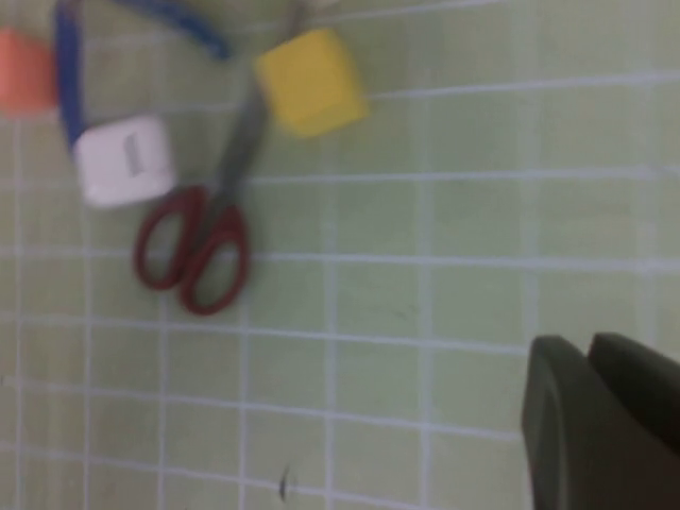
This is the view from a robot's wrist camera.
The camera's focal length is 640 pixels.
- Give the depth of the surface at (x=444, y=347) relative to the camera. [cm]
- Approximately 30.7 cm.
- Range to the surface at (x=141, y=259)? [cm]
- Maybe 35.2 cm.
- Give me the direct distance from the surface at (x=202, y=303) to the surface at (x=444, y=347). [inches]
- roughly 5.2 in
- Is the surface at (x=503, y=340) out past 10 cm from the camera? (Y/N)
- Y
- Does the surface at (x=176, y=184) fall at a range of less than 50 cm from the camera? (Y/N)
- Y
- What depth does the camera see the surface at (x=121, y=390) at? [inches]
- Roughly 14.1 in from the viewpoint.
